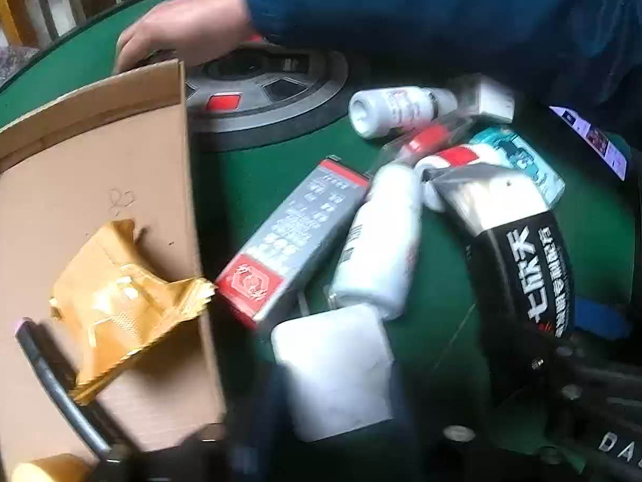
How wide must the gripper open to fit around the white bottle @ (x=374, y=272)? Use m. A rough figure will do. Reply in plain English.

I'd put it at 0.03 m.

At what distance from the camera does the white bottle @ (x=374, y=272) appear? Use m. A rough figure will do. Reply in plain English.

It's about 0.14 m away.

